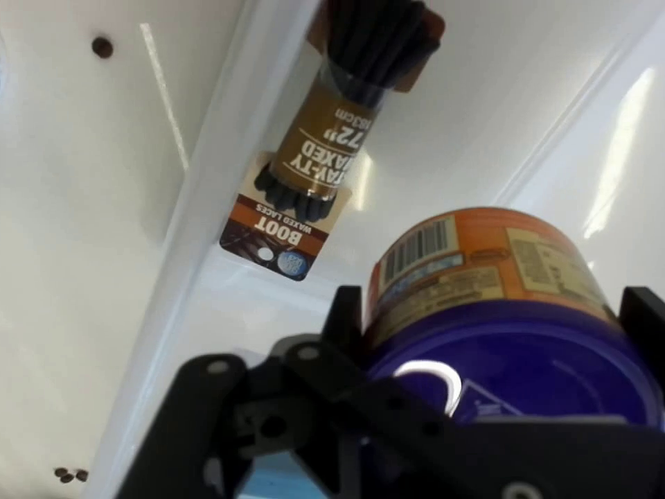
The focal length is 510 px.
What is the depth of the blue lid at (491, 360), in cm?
13.1
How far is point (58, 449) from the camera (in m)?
0.389
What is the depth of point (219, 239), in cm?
27.7
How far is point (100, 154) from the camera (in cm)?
24.2
